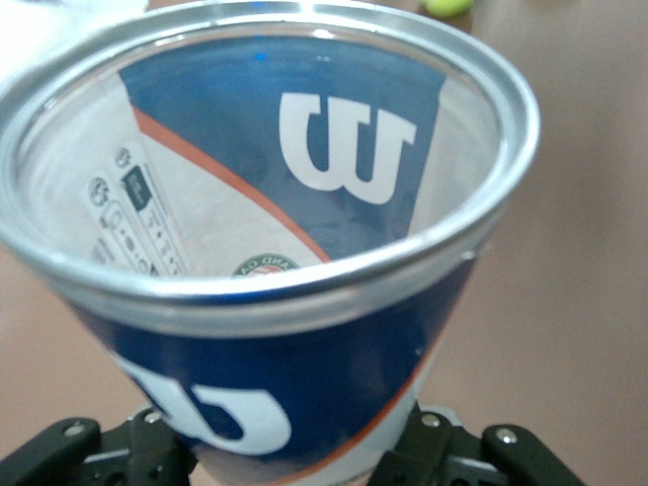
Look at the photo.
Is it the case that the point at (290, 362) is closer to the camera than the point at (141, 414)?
yep

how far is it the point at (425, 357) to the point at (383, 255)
about 41 millimeters

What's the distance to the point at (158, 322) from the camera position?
about 61 millimeters

